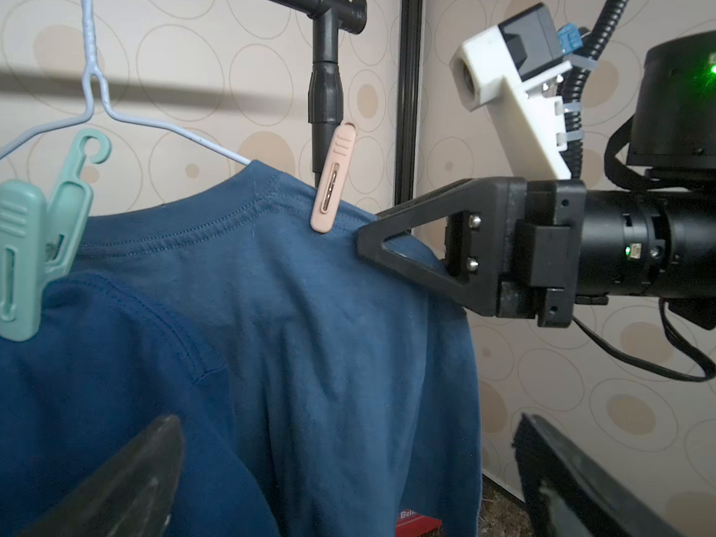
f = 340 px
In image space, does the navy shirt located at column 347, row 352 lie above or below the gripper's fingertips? In the photo, the navy shirt located at column 347, row 352 is above the gripper's fingertips.
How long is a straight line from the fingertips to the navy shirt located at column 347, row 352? Around 0.111 m to the navy shirt located at column 347, row 352.
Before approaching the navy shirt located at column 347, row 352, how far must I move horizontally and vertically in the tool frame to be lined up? The alignment correction needed for the navy shirt located at column 347, row 352 in the gripper frame is 0.001 m to the left and 0.061 m down.
